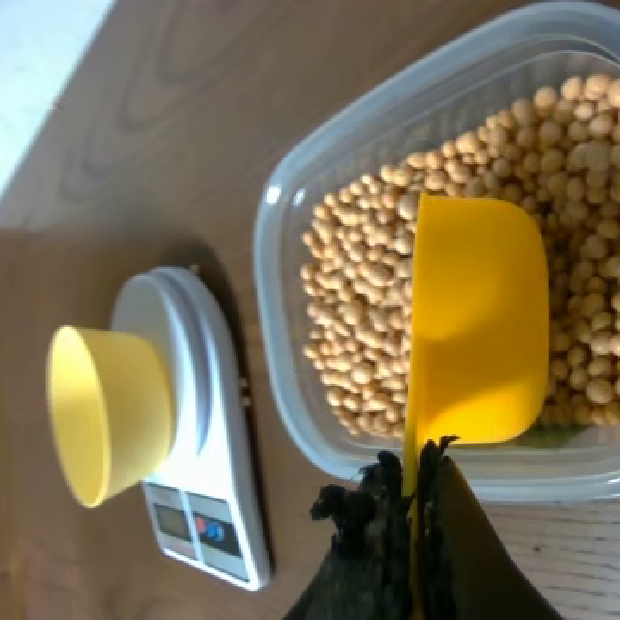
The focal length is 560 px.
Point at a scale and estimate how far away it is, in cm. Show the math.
Position in the image: (200, 489)
Endpoints: (159, 267), (219, 577)
Size in pixels = sqrt((219 - 159)**2 + (577 - 267)**2) = 316 px
Physical size ~ 21.9 cm
Depth = focal length * physical size / size in pixels = 560 * 21.9 / 316 = 38.8 cm
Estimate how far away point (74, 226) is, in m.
0.611
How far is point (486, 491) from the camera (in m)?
0.152
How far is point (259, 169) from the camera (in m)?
0.344
